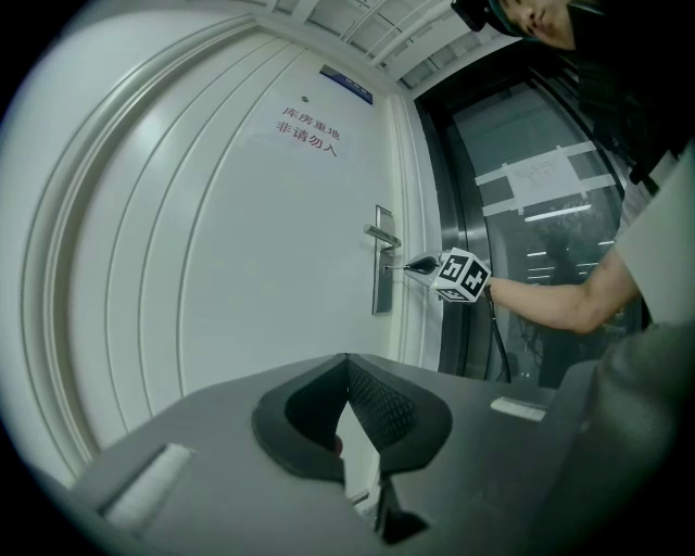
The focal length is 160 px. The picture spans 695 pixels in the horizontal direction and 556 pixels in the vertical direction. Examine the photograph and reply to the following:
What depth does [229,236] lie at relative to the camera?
10.41 inches

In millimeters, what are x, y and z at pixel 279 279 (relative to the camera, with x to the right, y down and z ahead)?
(-137, 12, 313)

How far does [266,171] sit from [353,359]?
0.400 m

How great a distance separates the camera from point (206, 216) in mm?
240

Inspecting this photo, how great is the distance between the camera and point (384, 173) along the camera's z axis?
534mm

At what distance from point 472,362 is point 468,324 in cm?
17.3

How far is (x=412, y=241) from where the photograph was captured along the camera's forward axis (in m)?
0.512

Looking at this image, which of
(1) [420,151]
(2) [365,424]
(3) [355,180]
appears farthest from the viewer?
(1) [420,151]

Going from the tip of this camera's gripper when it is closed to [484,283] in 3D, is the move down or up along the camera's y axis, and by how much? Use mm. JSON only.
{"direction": "up", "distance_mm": 34}

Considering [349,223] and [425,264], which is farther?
[349,223]

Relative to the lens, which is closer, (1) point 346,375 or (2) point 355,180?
(1) point 346,375

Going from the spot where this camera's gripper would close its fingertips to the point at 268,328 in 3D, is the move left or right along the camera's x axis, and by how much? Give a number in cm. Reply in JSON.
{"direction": "left", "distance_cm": 16.2}

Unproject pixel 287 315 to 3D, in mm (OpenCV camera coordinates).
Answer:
(-123, 85, 313)

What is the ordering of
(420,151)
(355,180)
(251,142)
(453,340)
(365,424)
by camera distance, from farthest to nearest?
1. (420,151)
2. (453,340)
3. (355,180)
4. (251,142)
5. (365,424)

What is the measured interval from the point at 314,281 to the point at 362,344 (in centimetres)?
20.9

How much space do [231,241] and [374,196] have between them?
416 mm

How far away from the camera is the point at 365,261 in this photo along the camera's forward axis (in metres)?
0.442

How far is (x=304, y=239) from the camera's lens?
0.350m

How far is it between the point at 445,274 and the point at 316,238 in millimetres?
281

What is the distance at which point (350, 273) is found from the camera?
409 millimetres

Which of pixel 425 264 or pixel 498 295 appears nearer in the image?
pixel 498 295

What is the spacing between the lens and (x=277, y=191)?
12.65 inches

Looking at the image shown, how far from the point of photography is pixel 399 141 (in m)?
0.580

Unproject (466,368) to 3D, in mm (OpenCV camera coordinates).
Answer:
(522, 422, 568)

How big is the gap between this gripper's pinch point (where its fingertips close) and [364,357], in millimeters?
12

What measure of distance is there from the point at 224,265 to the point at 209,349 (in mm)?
155

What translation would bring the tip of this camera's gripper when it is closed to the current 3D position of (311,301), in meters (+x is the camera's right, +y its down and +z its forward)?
(-0.088, 0.007, 0.235)
